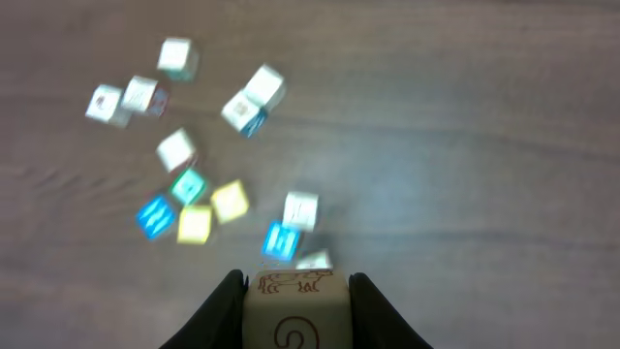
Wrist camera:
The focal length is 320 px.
[request] How far into the scene is the numbered block located at (145, 98), counting from the camera? In cm, please. A rough figure will do. Answer in JSON.
[reply] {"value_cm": 33}
[request] The whitish cube located at (265, 87) — how wide is it in reality? In cm, please. A rough figure will do. Answer in JSON.
[reply] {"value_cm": 4}
[request] Please give distance of the whitish cube located at (265, 87) from the numbered block located at (145, 98). In cm, please. A rough figure will do. Answer in JSON.
[reply] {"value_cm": 13}
